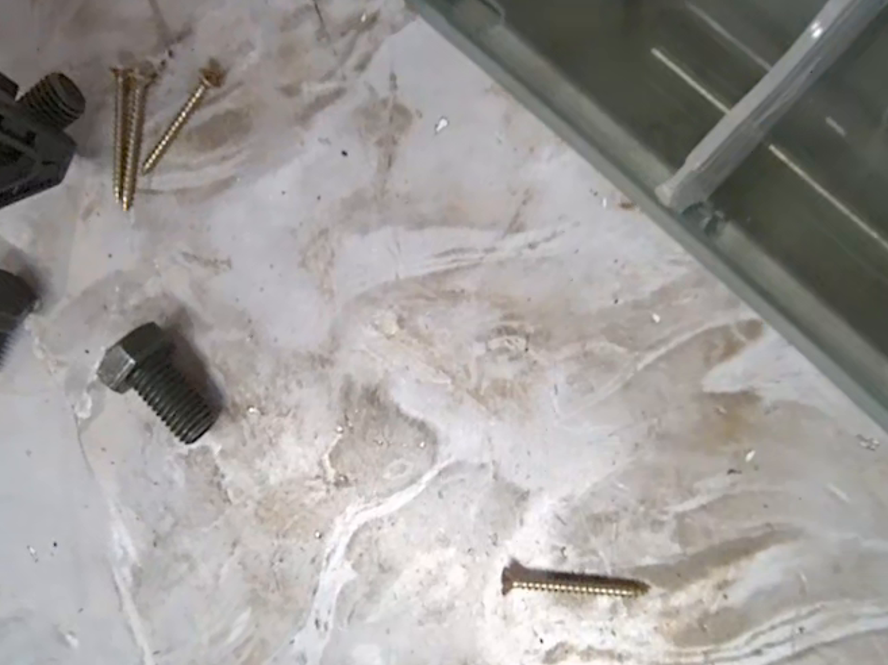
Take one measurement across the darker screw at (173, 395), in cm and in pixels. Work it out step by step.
Actual span ≈ 3.5 cm
Opposite edges: (119, 341), (207, 429)
Span in pixels = sqrt((207 - 119)^2 + (429 - 341)^2) = 124 px
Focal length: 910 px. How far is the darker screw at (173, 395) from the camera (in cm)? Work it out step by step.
Depth = focal length * actual span / span in pixels = 910 * 3.5 / 124 = 25.7 cm
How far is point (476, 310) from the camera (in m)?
0.251
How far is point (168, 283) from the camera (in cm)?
28.5
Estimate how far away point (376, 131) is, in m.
0.255
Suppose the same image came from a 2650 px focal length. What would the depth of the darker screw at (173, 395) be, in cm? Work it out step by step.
Depth = focal length * actual span / span in pixels = 2650 * 3.5 / 124 = 74.8 cm
